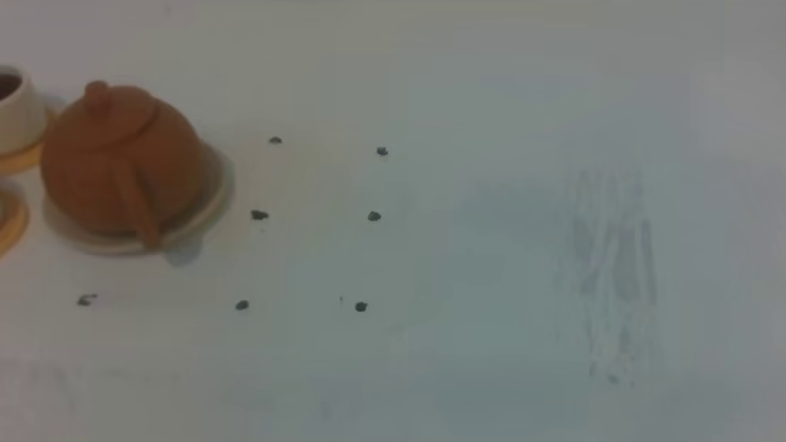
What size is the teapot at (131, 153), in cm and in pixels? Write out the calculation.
Real span ~ 8.4 cm
Edges: (76, 223), (170, 105)
Apparent span = sqrt((170 - 76)**2 + (223 - 105)**2) = 151 px
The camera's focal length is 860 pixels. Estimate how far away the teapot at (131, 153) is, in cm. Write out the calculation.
Distance = focal length * real span / apparent span = 860 * 8.4 / 151 = 47.8 cm
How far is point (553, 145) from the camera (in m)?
0.551
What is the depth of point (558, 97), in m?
0.582
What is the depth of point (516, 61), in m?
0.608
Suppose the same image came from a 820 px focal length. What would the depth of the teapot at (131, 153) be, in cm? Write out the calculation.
Distance = focal length * real span / apparent span = 820 * 8.4 / 151 = 45.6 cm
